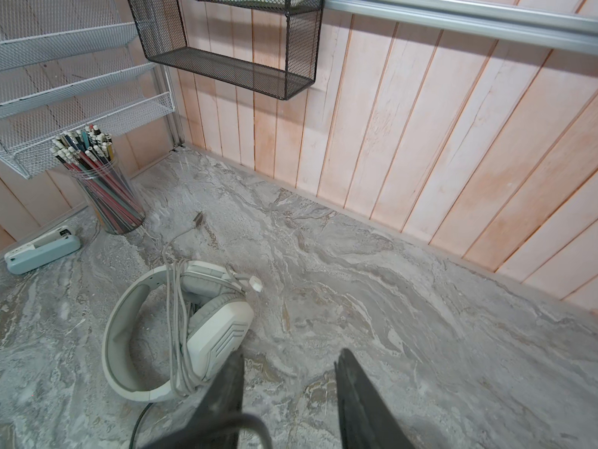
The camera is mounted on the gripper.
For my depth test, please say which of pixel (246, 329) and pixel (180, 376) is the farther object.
Pixel (246, 329)
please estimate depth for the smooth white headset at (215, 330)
30.8cm
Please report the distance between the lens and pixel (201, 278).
35.9cm
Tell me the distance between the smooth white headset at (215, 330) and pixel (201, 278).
8.1cm
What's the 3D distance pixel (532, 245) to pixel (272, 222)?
51.3cm
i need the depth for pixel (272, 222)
57.1cm
